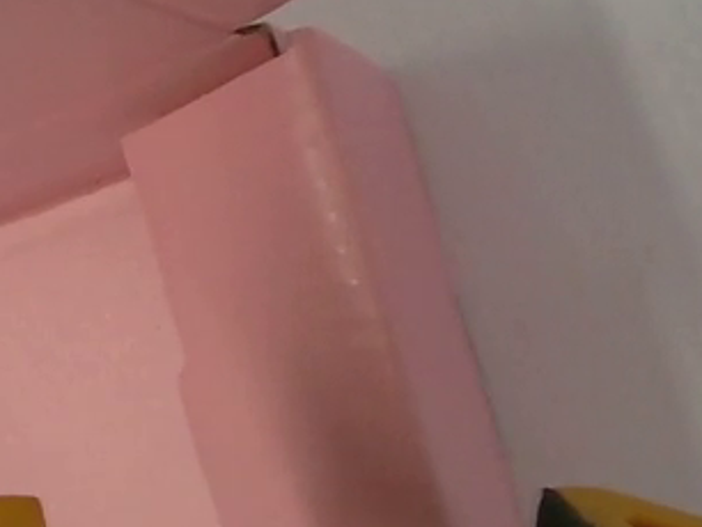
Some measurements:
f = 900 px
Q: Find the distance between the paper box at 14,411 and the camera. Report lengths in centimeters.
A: ~17.0 centimeters
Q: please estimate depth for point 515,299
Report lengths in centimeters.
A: ~13.4 centimeters
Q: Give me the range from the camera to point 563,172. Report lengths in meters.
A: ~0.130 meters
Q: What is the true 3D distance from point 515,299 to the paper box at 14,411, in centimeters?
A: ~9.9 centimeters
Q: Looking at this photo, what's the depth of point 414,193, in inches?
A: ~5.1 inches
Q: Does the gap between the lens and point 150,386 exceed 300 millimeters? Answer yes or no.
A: no
